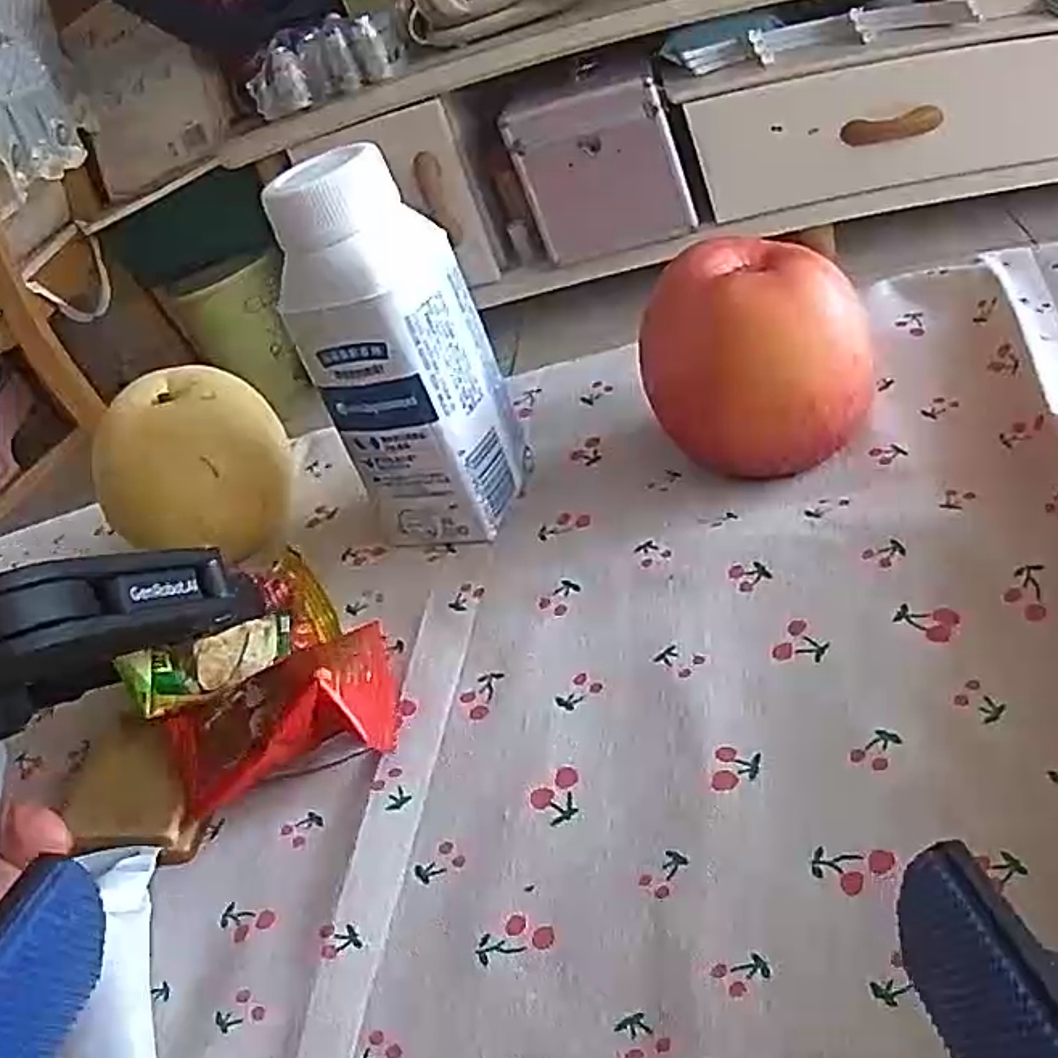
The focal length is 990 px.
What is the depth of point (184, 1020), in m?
0.229
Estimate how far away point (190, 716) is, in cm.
28.7
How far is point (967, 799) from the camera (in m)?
0.202
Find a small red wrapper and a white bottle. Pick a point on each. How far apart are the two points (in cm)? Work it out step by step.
Small red wrapper: pixel (336, 690), depth ≈ 27.0 cm
White bottle: pixel (381, 320), depth ≈ 28.7 cm
Gap in the image plane ≈ 10.8 cm
Depth gap = 28.7 - 27.0 = 1.7 cm
Distance = √(gap in the image plane² + depth gap²) = √(10.8² + 1.7²) = 10.9 cm
